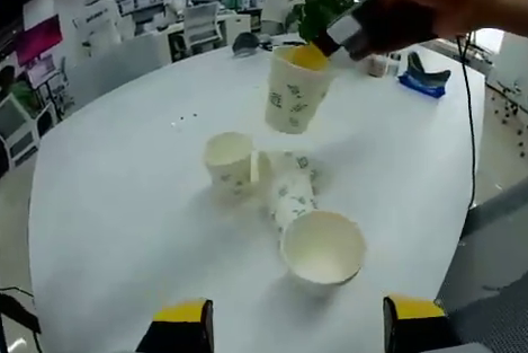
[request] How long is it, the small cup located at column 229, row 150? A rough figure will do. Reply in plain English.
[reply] The overall length of the small cup located at column 229, row 150 works out to 9 cm.
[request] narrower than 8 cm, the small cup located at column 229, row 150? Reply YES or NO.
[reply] YES
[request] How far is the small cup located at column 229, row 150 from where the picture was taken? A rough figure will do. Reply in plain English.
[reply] In camera coordinates, the small cup located at column 229, row 150 has a depth of 30 cm.
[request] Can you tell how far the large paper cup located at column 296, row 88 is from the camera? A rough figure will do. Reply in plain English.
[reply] In camera coordinates, the large paper cup located at column 296, row 88 has a depth of 22 cm.
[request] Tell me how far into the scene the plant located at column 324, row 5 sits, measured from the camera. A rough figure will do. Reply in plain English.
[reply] From the viewpoint of this photo, the plant located at column 324, row 5 is 59 cm away.
